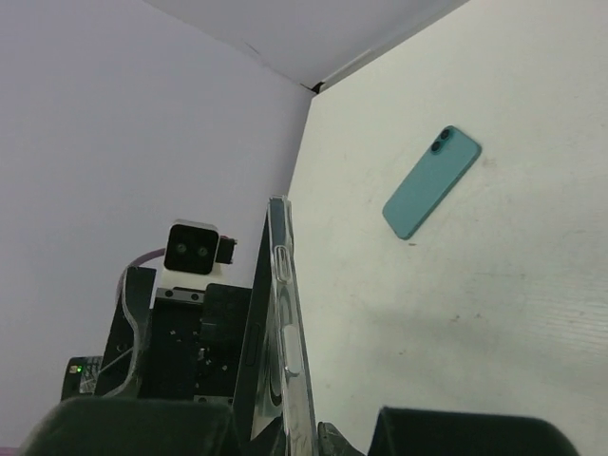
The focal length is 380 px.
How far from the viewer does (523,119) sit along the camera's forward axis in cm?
33.6

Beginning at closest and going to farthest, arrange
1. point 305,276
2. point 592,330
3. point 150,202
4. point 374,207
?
1. point 592,330
2. point 374,207
3. point 305,276
4. point 150,202

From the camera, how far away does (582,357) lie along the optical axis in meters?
0.27

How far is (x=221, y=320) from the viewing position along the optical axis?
0.27 metres

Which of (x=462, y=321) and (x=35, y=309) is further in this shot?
(x=35, y=309)

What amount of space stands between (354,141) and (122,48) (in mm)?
466

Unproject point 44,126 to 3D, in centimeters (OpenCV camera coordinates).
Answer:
(-43.4, -16.8, 62.3)

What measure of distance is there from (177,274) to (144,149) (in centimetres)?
51.1

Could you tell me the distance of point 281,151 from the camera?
850mm

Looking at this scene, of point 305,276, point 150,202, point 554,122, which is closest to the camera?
point 554,122

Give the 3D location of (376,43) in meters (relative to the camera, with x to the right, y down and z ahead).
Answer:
(0.127, -0.312, 0.632)

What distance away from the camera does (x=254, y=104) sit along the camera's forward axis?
2.649ft

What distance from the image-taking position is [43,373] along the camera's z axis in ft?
2.13

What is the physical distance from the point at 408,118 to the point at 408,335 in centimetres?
25.8

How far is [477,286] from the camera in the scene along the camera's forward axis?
0.35 meters

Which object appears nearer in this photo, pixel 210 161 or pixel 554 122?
pixel 554 122

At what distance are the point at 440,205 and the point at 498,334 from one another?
14.1cm

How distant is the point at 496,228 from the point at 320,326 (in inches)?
11.27

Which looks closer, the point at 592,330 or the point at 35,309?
the point at 592,330

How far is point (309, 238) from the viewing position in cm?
60.0

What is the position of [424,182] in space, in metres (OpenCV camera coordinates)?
(0.137, -0.049, 0.418)

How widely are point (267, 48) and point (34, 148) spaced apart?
1.555 ft

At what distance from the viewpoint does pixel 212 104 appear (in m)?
0.77
